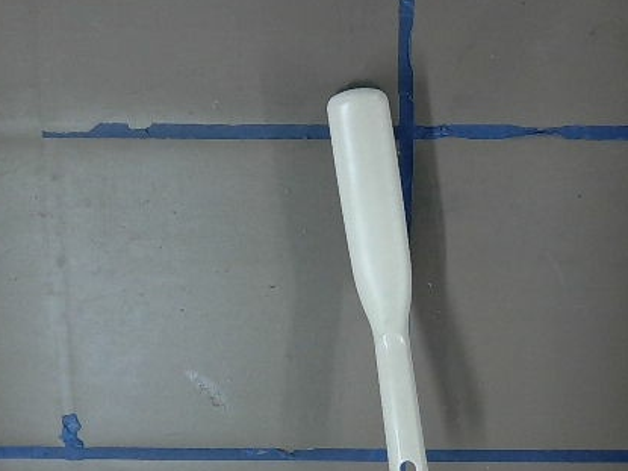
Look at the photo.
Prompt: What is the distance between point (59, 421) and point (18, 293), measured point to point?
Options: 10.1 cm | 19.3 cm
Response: 10.1 cm

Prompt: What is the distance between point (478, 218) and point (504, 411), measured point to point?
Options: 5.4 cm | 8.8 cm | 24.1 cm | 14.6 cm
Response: 14.6 cm

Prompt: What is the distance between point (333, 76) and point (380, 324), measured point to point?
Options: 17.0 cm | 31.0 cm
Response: 17.0 cm

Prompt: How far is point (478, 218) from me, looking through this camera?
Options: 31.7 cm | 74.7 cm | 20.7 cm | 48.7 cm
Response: 48.7 cm

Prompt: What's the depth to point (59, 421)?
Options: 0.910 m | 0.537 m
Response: 0.537 m

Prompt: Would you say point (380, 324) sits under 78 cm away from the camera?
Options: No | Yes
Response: Yes

